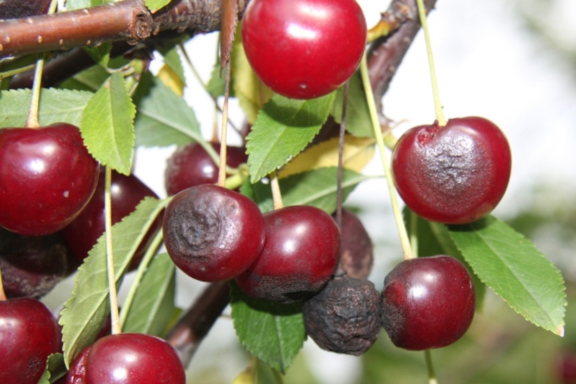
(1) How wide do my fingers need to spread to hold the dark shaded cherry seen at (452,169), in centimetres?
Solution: 1.9 cm
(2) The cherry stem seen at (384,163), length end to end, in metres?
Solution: 0.034 m
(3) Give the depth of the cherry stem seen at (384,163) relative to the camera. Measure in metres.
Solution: 0.164 m
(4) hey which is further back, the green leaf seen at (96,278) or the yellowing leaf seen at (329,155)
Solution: the yellowing leaf
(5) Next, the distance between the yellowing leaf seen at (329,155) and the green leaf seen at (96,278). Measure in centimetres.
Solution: 5.8 cm
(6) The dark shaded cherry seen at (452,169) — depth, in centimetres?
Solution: 15.5 cm
